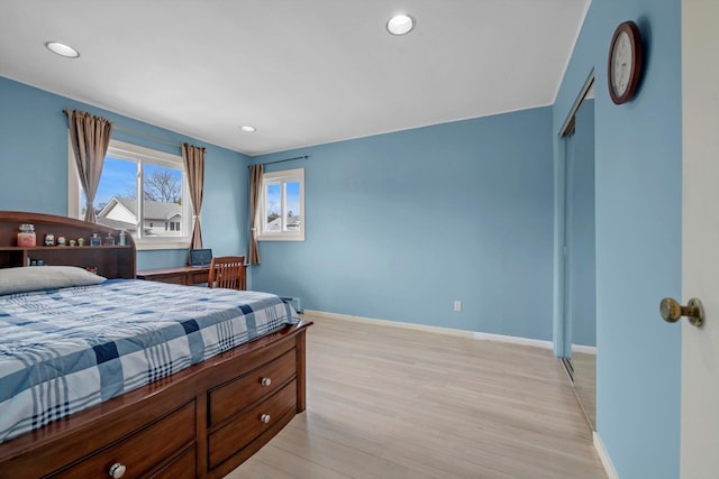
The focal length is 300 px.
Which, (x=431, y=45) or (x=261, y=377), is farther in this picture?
(x=431, y=45)

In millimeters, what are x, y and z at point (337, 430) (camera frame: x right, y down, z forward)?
(-131, 1142, 1789)

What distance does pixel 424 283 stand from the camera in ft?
12.0

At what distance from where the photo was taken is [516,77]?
256 centimetres

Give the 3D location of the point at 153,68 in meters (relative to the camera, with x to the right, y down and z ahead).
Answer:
(-1.65, -1.37, 2.39)

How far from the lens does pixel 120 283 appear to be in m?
2.44

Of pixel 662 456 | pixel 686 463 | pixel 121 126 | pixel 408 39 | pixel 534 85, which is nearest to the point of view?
pixel 686 463

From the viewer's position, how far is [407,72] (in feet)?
8.10

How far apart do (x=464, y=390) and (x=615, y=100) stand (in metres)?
2.01

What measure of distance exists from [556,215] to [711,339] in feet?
8.68

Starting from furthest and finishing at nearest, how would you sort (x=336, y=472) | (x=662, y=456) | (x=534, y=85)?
(x=534, y=85) → (x=336, y=472) → (x=662, y=456)

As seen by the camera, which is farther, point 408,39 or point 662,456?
point 408,39

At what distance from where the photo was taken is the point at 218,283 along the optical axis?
329cm

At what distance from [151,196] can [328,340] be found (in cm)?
275

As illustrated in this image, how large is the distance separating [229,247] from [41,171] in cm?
221

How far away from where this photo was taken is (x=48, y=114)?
2.71 m

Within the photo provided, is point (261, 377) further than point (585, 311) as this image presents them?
No

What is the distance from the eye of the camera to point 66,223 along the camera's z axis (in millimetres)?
2660

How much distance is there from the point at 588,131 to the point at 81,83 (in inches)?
158

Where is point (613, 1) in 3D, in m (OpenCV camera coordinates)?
(1.16, -1.08, 1.36)

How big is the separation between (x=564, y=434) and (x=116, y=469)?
217 centimetres

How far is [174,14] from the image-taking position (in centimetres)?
181

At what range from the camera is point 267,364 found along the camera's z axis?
169cm
